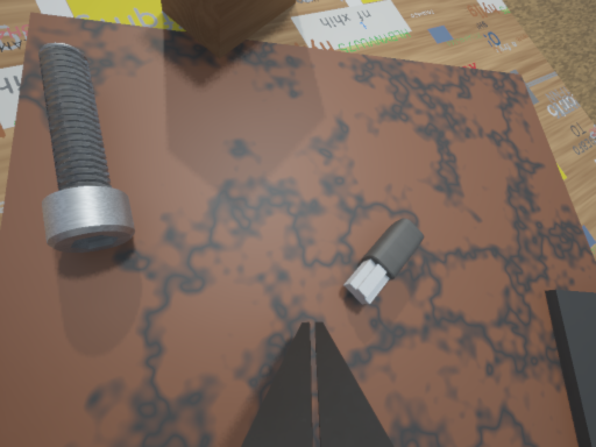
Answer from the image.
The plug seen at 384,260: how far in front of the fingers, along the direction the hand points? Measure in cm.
2.0
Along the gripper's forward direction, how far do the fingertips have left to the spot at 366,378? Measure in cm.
0.8
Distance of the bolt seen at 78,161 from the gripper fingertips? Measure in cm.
10.1
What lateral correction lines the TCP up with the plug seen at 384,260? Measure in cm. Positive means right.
3.1
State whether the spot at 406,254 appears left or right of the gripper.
right
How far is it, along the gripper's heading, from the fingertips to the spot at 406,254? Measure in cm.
2.4
